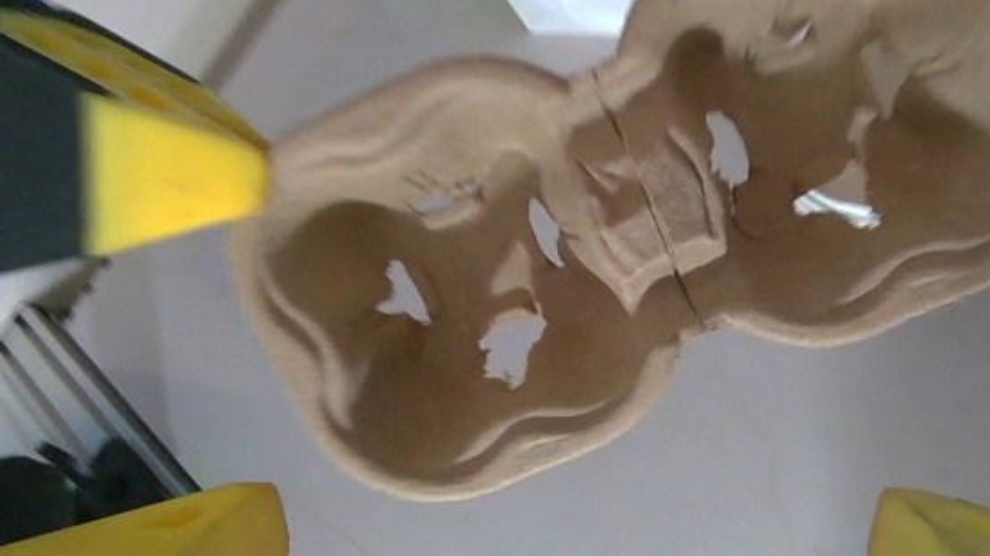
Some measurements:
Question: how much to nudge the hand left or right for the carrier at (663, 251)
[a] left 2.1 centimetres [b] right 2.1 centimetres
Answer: [b] right 2.1 centimetres

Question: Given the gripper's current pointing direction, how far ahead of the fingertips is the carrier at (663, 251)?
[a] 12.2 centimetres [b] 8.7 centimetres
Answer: [b] 8.7 centimetres

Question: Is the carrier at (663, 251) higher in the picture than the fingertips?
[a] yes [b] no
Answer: [a] yes

